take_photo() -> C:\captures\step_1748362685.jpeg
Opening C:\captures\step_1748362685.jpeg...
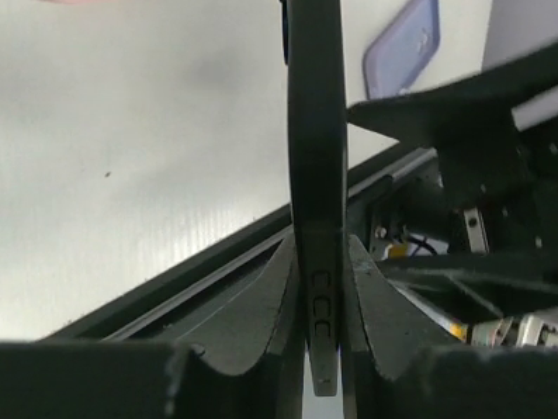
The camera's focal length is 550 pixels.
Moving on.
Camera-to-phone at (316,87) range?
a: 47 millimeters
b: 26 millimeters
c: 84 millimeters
c
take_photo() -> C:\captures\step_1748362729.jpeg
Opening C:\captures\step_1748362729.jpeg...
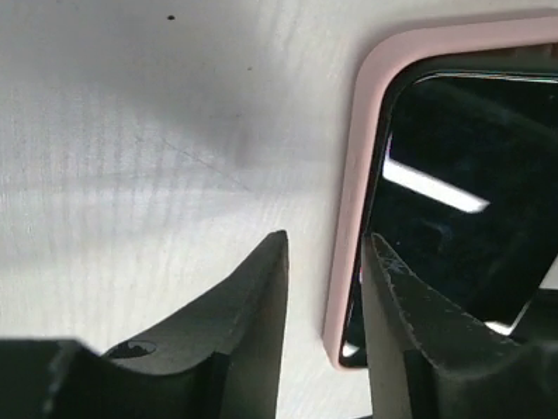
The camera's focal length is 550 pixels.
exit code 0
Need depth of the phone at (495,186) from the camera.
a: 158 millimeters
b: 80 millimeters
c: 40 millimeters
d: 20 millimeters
a
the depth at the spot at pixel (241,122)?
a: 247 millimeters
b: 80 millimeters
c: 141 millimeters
c
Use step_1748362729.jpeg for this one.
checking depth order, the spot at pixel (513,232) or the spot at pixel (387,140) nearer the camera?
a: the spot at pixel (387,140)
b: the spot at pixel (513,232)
a
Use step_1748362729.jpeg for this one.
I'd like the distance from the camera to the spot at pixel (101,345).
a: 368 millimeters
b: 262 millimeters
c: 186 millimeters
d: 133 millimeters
c
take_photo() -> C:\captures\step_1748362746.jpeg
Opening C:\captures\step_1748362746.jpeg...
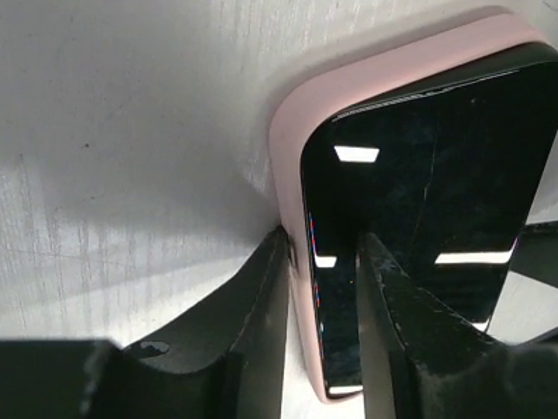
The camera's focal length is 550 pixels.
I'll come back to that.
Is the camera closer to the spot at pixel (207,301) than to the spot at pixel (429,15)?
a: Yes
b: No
a
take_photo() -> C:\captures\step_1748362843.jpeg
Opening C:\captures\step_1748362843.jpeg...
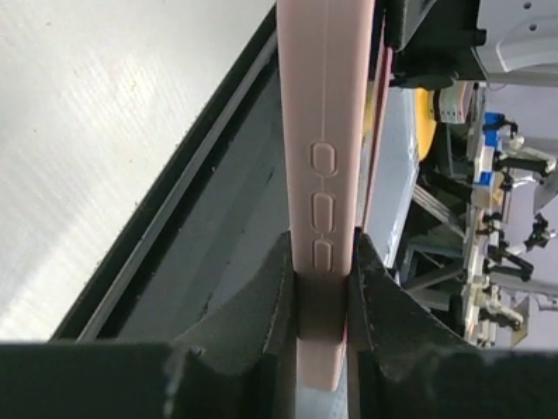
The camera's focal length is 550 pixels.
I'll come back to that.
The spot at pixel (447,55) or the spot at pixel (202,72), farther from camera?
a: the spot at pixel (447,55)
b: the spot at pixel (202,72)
a
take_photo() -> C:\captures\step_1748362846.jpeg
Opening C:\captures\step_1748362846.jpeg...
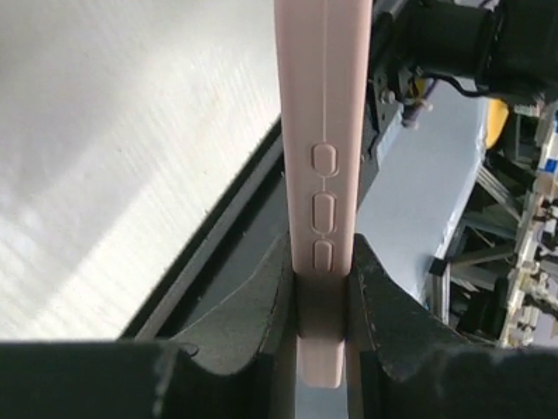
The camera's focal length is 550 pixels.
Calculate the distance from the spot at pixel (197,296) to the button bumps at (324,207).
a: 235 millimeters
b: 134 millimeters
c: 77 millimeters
a
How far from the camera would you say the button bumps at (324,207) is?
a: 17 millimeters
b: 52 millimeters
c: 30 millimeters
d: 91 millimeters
d
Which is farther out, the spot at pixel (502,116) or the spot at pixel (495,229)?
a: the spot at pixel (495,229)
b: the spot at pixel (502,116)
a
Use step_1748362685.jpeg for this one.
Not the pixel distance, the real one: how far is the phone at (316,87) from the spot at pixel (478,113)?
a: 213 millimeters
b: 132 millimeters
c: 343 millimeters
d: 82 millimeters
a
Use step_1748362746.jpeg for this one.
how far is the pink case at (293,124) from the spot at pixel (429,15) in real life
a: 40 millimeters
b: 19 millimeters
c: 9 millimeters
a
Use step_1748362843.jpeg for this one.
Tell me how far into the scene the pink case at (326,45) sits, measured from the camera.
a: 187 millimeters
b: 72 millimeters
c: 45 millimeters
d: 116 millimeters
b
